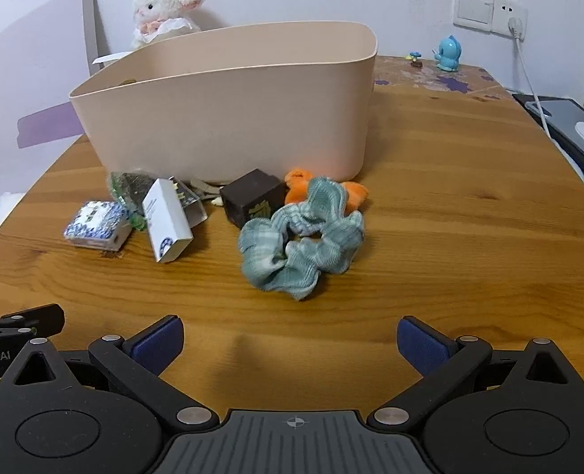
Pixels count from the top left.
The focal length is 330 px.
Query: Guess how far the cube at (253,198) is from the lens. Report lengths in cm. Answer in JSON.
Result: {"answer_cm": 24.4}
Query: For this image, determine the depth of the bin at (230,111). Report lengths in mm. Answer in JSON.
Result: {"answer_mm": 237}
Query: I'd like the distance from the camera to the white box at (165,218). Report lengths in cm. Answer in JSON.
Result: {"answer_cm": 23.4}
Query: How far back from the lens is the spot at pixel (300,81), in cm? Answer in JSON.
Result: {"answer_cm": 21.2}
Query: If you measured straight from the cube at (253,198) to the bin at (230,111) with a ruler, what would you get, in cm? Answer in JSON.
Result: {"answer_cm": 6.9}
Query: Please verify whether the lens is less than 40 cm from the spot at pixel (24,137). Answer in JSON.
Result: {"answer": false}
